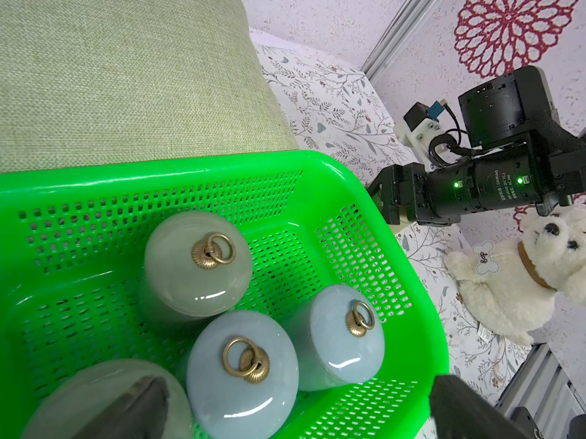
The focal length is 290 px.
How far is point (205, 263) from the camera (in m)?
0.209
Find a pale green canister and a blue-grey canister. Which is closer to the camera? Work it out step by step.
Pale green canister: at (56, 401), depth ≈ 14.5 cm
Blue-grey canister: at (243, 406), depth ≈ 18.0 cm
Compare the depths: 14.5 < 18.0
Closer to the camera: pale green canister
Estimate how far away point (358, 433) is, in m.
0.241
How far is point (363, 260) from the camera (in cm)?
35.5
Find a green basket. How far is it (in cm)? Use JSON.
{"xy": [179, 167], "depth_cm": 23.5}
